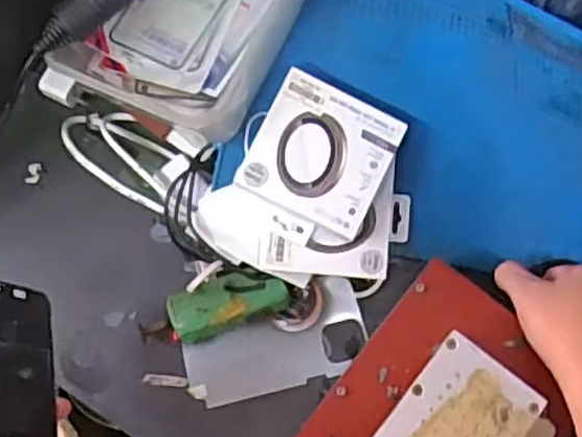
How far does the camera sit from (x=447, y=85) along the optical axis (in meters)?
0.616

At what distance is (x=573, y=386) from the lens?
0.497m

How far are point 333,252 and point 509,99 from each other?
18.8cm

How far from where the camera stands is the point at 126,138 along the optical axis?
67.8 cm

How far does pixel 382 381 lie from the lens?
0.559m

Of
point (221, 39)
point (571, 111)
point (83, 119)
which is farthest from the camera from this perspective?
point (83, 119)

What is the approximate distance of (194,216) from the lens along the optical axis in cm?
62.4

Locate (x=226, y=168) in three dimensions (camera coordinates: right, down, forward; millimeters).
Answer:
(-53, -42, 621)

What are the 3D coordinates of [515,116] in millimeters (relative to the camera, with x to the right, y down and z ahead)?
(182, -82, 601)

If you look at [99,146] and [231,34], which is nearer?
[231,34]

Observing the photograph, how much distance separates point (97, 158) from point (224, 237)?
145mm

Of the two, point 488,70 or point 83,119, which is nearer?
point 488,70

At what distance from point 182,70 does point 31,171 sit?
0.179 meters

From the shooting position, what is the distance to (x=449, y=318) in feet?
1.859

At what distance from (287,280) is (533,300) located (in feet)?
0.649

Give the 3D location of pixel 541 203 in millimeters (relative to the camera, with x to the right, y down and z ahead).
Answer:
(206, -12, 608)

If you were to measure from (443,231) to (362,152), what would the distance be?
0.118 meters

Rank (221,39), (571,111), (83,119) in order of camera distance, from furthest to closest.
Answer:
(83,119), (221,39), (571,111)

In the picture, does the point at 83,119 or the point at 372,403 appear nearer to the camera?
the point at 372,403

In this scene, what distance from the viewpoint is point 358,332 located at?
64.8 cm

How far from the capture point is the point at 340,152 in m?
0.592

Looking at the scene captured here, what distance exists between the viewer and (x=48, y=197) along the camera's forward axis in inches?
26.93

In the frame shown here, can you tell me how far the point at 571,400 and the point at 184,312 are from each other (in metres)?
0.305
